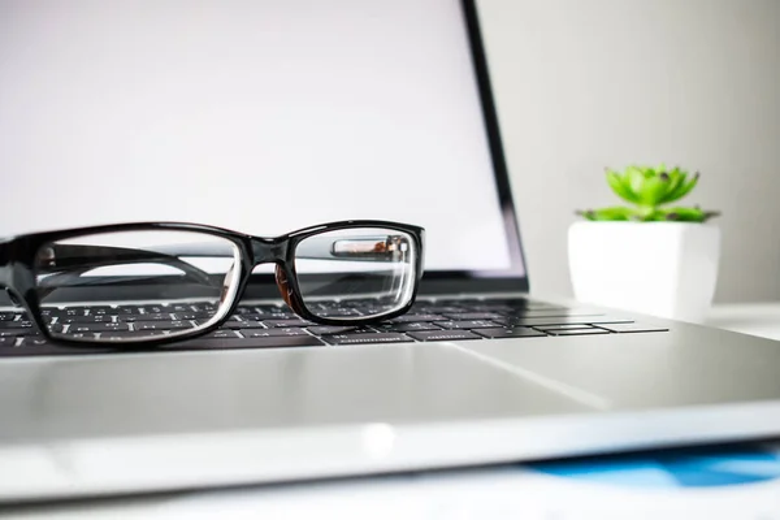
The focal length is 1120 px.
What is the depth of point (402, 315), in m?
0.484
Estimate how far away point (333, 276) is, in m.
0.543
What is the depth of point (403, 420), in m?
0.319
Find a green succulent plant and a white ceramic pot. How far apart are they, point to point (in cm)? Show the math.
Green succulent plant: pixel (650, 195), depth ≈ 59.8 cm
White ceramic pot: pixel (646, 267), depth ≈ 58.1 cm
Offset across the image ≈ 3.8 cm
Depth offset = 59.8 - 58.1 = 1.7 cm
Distance = √(offset across the image² + depth offset²) = √(3.8² + 1.7²) = 4.2 cm
